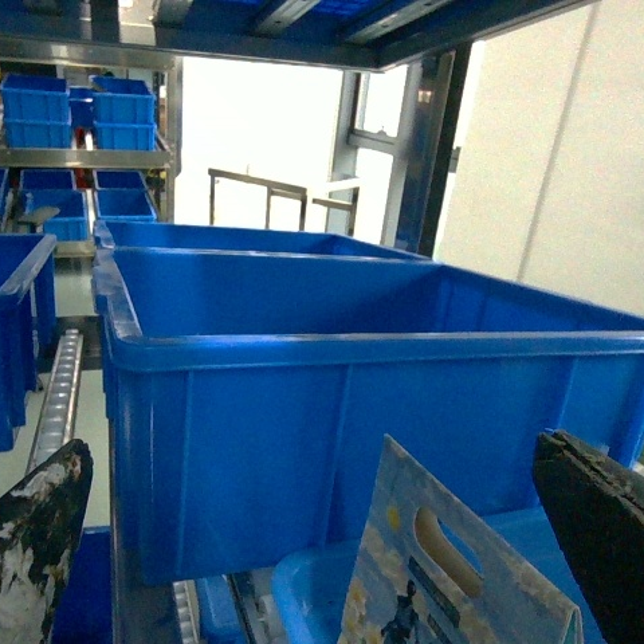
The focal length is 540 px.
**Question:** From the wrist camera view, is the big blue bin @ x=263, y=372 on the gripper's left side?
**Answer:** yes

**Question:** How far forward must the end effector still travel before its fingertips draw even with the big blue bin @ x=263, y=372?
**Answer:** 0.187 m

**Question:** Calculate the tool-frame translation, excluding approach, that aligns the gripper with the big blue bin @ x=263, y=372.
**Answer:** left 0.013 m; down 0.110 m

